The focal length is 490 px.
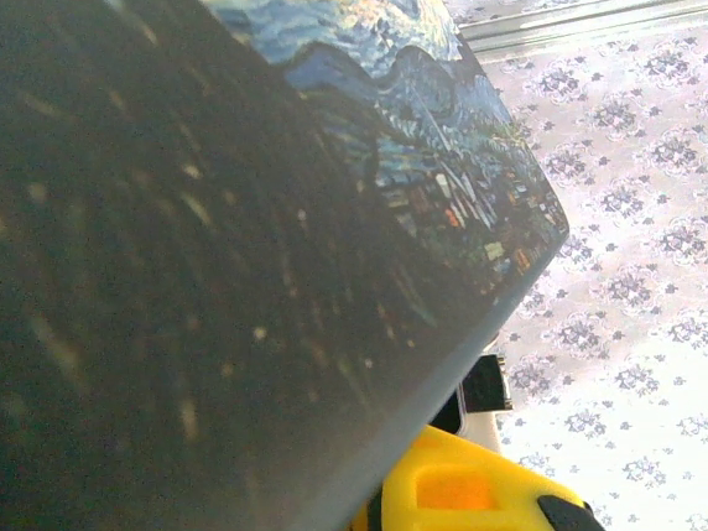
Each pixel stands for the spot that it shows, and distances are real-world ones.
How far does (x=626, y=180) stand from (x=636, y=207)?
3.9 cm

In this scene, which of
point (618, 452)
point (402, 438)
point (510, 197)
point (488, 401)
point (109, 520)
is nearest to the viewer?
point (109, 520)

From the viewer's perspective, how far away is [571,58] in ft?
2.200

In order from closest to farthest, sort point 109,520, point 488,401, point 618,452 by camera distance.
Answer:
1. point 109,520
2. point 488,401
3. point 618,452

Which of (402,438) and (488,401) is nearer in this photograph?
(402,438)

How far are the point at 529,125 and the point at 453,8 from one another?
0.622 feet

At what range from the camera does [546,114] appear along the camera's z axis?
2.224ft

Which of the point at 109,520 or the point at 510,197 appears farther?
the point at 510,197

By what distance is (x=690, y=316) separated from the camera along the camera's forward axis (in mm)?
615

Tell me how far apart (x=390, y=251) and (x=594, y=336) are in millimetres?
666

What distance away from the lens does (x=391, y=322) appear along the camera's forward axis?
62 mm

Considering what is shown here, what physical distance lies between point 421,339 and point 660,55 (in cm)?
75.3

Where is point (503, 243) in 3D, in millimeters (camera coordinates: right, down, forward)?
(29, -4, 95)

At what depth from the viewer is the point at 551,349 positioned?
661 millimetres

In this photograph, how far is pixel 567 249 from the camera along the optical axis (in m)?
0.661

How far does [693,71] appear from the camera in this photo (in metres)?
0.625

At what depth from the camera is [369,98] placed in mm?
74

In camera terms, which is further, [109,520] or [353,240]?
[353,240]

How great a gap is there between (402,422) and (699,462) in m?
0.725

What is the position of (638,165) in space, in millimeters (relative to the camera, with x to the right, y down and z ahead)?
(376, -133, 641)

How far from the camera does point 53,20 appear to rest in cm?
4.1

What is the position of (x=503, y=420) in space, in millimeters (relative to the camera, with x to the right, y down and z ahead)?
(206, 214, 673)
